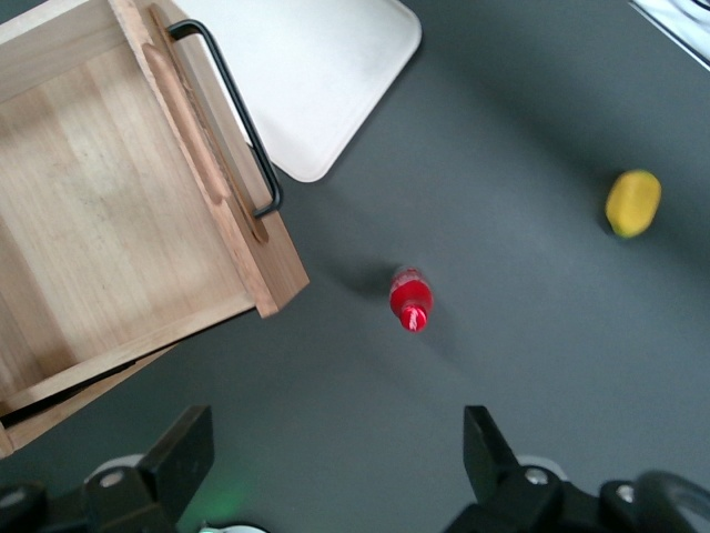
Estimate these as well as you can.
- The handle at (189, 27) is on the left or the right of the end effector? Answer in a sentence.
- In this image, the handle at (189, 27) sits on the gripper's left.
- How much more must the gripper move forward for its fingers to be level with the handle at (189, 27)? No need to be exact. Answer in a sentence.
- In the pointing direction, the distance still to close between the jaws and the handle at (189, 27) is 21 centimetres.
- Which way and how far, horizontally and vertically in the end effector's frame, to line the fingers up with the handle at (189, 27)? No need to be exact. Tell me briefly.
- Move 13 centimetres left and 22 centimetres up.
